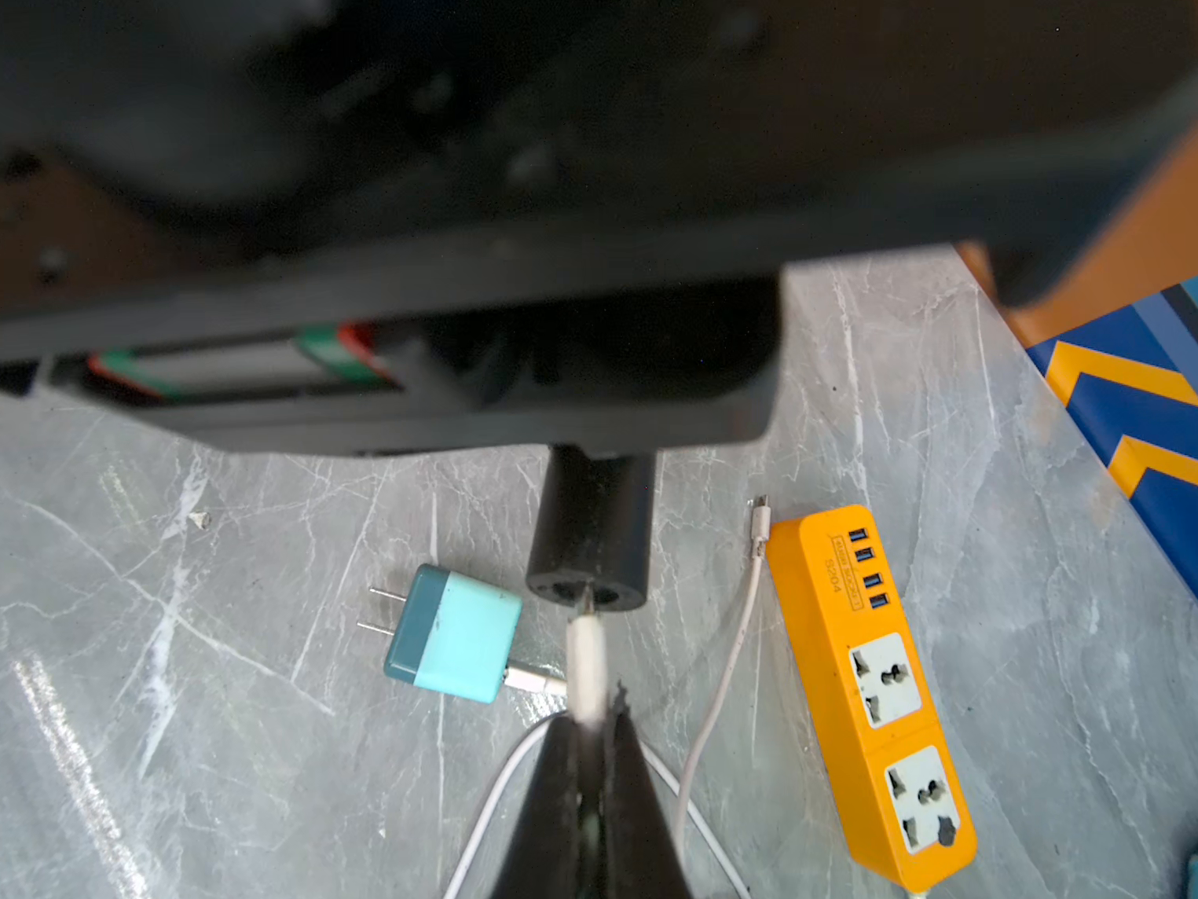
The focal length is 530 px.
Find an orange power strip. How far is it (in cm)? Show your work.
Location: (903, 812)
Opposite edges: (813, 720), (926, 683)
Apparent size = √((926 − 813)² + (720 − 683)²) = 119 px
True size ≈ 5.7 cm
Depth = focal length × true size / apparent size = 530 × 5.7 / 119 = 25.4 cm
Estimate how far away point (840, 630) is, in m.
0.26
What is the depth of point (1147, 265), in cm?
35.7
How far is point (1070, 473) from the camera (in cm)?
38.4
